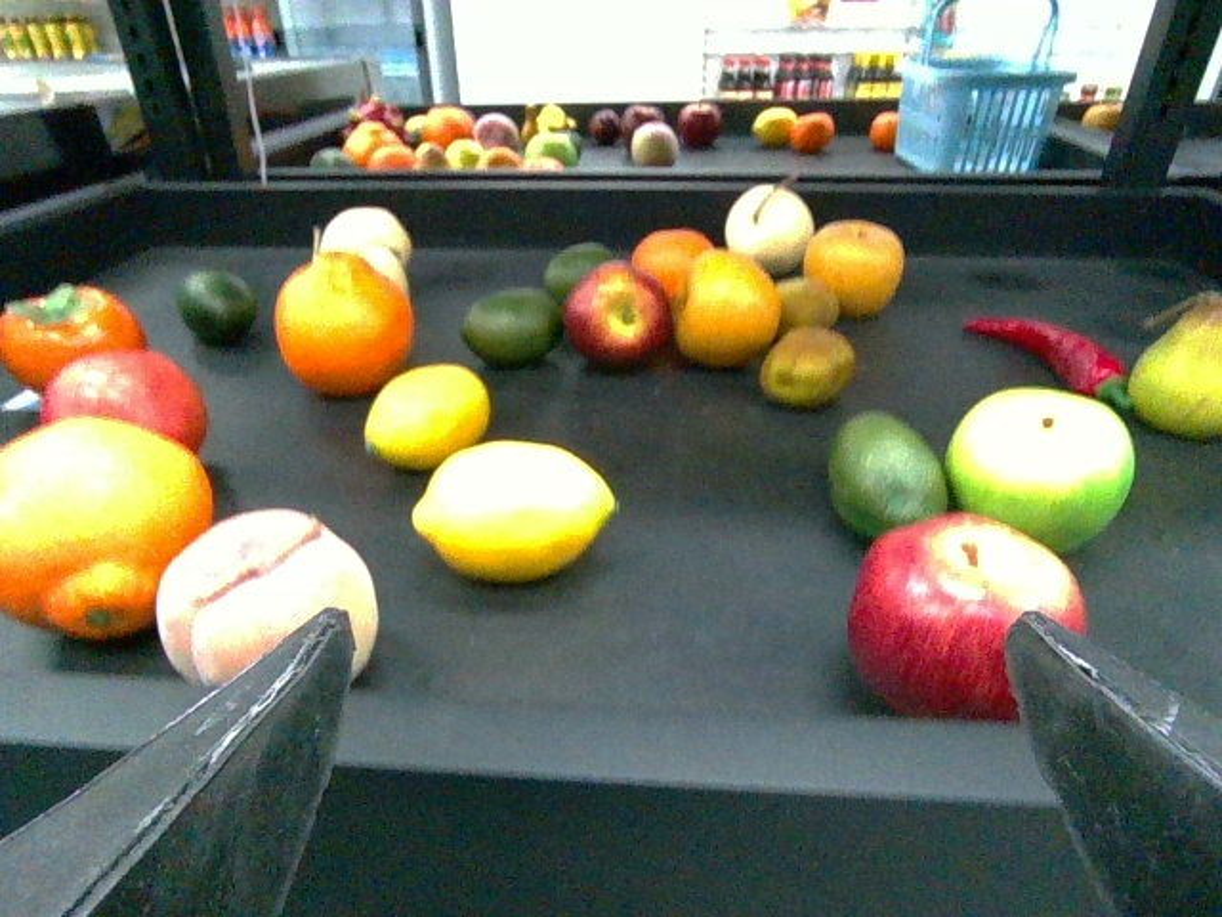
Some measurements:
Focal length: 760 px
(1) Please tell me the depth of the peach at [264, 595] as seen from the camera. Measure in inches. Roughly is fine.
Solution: 11 in.
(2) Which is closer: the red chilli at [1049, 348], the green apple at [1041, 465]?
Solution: The green apple.
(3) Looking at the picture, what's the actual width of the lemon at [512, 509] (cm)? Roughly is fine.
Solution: 8 cm.
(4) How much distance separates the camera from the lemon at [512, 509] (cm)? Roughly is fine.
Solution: 35 cm.
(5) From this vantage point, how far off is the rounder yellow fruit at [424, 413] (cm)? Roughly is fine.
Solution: 46 cm.
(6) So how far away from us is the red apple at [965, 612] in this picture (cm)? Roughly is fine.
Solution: 25 cm.
